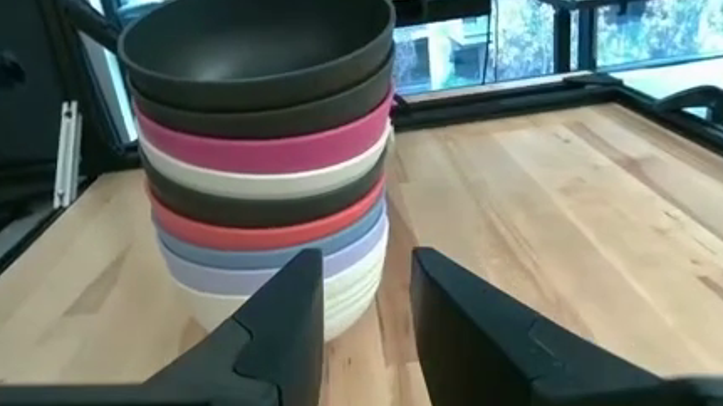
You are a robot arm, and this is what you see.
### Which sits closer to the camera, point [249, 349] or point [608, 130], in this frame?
Of the two, point [249, 349] and point [608, 130], the one nearest the camera is point [249, 349].

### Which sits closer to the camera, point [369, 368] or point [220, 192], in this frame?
Of the two, point [369, 368] and point [220, 192], the one nearest the camera is point [220, 192].

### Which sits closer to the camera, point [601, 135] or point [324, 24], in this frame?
Of the two, point [601, 135] and point [324, 24], the one nearest the camera is point [324, 24].

